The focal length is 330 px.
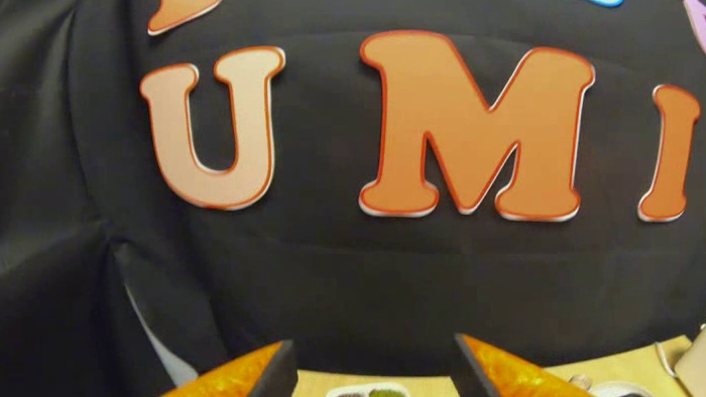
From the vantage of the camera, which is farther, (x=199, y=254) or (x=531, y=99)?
(x=199, y=254)

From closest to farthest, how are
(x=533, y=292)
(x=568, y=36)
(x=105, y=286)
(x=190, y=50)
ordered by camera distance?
(x=568, y=36) < (x=190, y=50) < (x=533, y=292) < (x=105, y=286)

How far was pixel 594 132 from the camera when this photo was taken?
1.290 ft

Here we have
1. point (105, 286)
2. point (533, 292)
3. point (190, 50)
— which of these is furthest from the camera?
point (105, 286)

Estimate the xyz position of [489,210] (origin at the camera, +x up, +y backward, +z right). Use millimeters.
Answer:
(-18, -454, 206)

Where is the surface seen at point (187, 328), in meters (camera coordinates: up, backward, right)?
(-0.384, -0.707, -0.445)

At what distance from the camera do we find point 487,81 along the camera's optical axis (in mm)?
397

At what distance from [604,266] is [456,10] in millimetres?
557

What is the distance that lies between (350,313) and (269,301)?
0.532 feet

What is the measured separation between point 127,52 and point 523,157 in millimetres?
754

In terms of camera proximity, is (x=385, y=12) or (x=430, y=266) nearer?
(x=385, y=12)

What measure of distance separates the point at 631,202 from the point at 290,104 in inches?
23.76

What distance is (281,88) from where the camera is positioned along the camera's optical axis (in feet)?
1.450

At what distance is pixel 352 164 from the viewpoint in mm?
463

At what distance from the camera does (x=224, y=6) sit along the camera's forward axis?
412mm

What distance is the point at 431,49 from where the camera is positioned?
1.293 ft

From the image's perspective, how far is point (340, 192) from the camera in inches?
18.94

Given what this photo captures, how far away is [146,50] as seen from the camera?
1.491ft

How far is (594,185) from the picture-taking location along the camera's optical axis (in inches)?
16.44

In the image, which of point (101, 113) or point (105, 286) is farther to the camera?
point (105, 286)

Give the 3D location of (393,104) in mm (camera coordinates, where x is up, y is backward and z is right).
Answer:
(148, -424, 55)

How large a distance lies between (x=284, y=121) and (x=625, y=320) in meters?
0.829

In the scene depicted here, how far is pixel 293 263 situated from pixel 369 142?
267 millimetres
